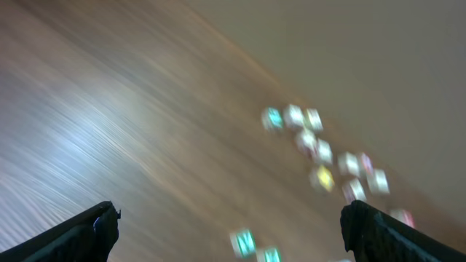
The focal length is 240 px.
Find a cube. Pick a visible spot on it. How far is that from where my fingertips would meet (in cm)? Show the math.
Where the fingertips would meet: pixel (231, 215), depth ~ 9.5 cm
Cube: pixel (243, 243), depth ~ 42.0 cm
Forward = object depth - fingertip depth = 42.0 - 9.5 = 32.5 cm
Right of the fingertips ~ 1.9 cm
Down from the fingertips ~ 16.5 cm
Straight-line distance = sqrt(forward**2 + right**2 + down**2) = sqrt(32.5**2 + 1.9**2 + 16.5**2) = 36.5 cm
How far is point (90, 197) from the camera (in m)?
0.369
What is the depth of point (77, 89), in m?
0.428
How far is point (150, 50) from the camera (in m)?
0.516
